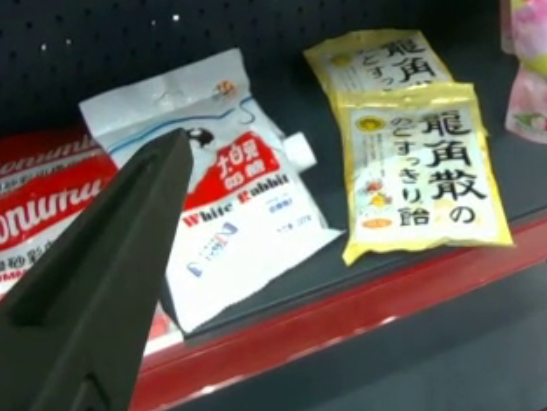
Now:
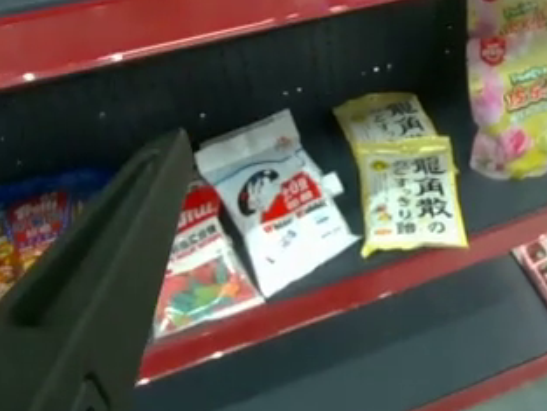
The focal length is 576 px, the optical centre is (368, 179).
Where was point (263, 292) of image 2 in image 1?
[181, 325]
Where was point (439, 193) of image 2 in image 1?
[464, 162]
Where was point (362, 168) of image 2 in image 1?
[345, 129]
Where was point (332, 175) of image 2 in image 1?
[298, 137]
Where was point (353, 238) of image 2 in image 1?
[331, 234]
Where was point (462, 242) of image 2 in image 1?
[503, 236]
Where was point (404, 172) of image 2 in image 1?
[408, 132]
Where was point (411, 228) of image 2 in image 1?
[422, 216]
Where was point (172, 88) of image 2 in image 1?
[49, 6]
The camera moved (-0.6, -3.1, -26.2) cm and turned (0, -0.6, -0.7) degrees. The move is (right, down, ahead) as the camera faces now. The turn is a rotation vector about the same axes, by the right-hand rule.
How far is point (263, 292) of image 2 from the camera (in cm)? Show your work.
In image 1: (181, 325)
Lens distortion: small
With the camera's turn undone = (181, 325) rotated by (0, 0.6, 0.7) degrees = (186, 322)
Parallax in x = 186 - 263 = -77 px
Pixels from centre = 186 - 368 = -182 px
Depth = (focal length · move right - pixels from centre · move ahead) / parallax = (576 · (-0.6) - (-182) · (-26.2)) / (-77) = (-345.6 - 4768.4) / (-77) = -5114 / (-77) = 66.4 cm
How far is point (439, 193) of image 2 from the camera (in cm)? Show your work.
In image 1: (464, 162)
Lens distortion: small
With the camera's turn undone = (464, 162) rotated by (0, 0.6, 0.7) degrees = (470, 163)
Parallax in x = 470 - 439 = 31 px
Pixels from centre = 470 - 368 = 102 px
Depth = (focal length · move right - pixels from centre · move ahead) / parallax = (576 · (-0.6) - 102 · (-26.2)) / 31 = (-345.6 - (-2672.4)) / 31 = 2326.8 / 31 = 75.1 cm
